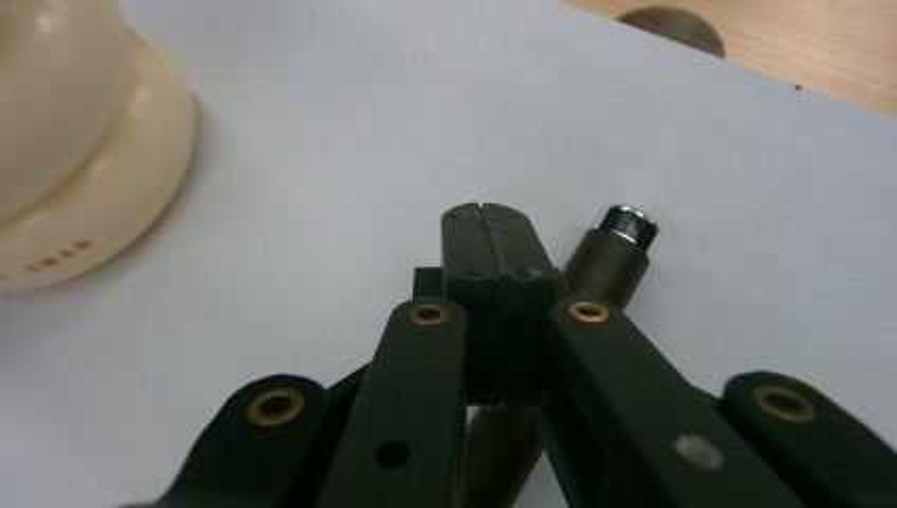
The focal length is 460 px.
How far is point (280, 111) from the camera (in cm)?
17.1
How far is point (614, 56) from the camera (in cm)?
16.5
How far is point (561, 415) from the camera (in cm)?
7.7
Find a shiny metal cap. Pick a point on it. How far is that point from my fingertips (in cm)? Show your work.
Where the fingertips would meet: pixel (483, 289), depth: about 11.2 cm
Shiny metal cap: pixel (627, 221), depth: about 12.4 cm
Ahead = object depth - fingertip depth = 12.4 - 11.2 = 1.2 cm
Right of the fingertips: about 4.0 cm
Down from the fingertips: about -1.7 cm
Total distance = sqrt(ahead^2 + right^2 + down^2) = sqrt(1.2^2 + 4.0^2 + (-1.7)^2) = 4.5 cm
